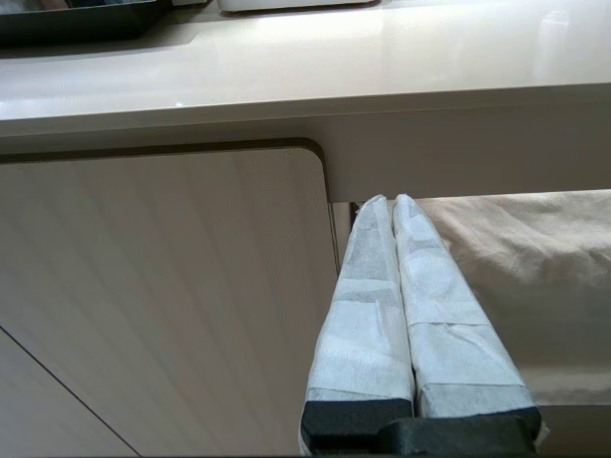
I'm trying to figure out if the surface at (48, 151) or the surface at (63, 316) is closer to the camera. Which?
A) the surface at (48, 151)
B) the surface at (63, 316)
A) the surface at (48, 151)
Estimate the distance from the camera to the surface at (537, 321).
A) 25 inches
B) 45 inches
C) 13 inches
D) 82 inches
A) 25 inches
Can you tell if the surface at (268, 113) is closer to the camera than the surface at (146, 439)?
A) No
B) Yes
B) Yes
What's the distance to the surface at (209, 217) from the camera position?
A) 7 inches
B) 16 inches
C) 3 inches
B) 16 inches
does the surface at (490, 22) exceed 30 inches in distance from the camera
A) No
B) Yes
A) No
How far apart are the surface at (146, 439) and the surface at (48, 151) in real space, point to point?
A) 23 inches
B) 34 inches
A) 23 inches
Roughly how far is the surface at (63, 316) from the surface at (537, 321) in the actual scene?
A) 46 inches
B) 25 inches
B) 25 inches
